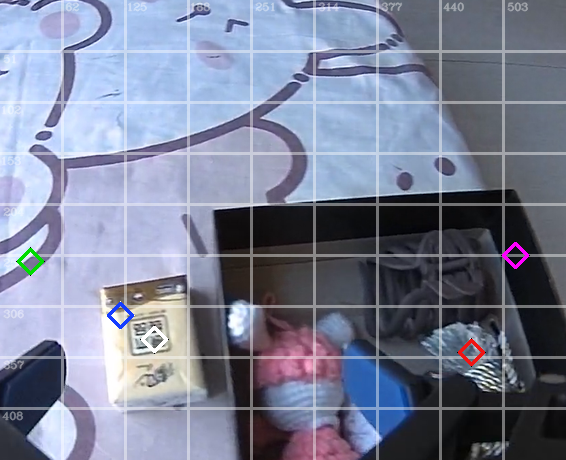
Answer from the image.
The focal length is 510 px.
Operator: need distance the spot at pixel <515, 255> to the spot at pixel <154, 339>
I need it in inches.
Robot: 9.3 inches
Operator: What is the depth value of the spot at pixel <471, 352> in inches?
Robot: 11.3 inches
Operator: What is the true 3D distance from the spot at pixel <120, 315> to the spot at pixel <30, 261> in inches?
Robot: 3.7 inches
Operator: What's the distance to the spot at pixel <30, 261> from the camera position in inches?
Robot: 12.8 inches
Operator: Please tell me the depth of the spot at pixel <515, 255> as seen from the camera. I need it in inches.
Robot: 12.4 inches
